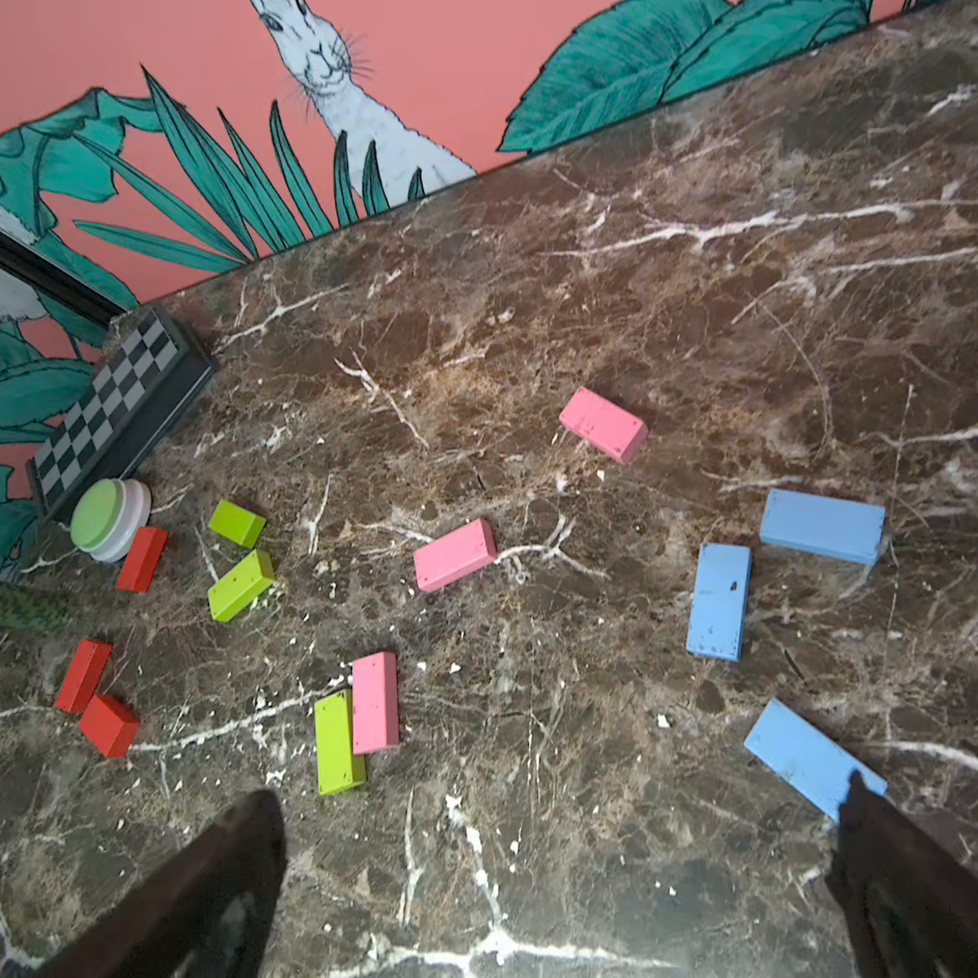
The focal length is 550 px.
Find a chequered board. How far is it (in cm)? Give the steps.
Position in the image: (147, 351)
Edges: (39, 486), (166, 330)
Span in pixels = sqrt((166 - 39)^2 + (486 - 330)^2) = 201 px
True span: about 22.0 cm
Depth = focal length * true span / span in pixels = 550 * 22.0 / 201 = 60.2 cm
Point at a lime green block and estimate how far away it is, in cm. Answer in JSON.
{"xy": [343, 768], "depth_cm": 37.6}
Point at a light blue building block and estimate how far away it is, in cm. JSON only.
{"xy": [832, 527], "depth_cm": 30.4}
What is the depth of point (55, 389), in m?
0.745
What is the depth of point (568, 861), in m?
0.315
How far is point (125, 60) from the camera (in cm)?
49.9
